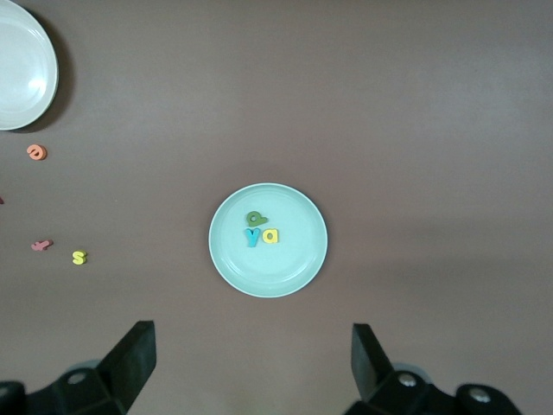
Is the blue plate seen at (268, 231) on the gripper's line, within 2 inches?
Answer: yes
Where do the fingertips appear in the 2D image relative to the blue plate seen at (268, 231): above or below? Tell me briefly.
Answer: In the 2D image, the fingertips are below the blue plate seen at (268, 231).
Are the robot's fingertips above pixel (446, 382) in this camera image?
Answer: Yes.
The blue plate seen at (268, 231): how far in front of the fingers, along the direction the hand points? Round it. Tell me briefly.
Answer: Looks like 16 inches.
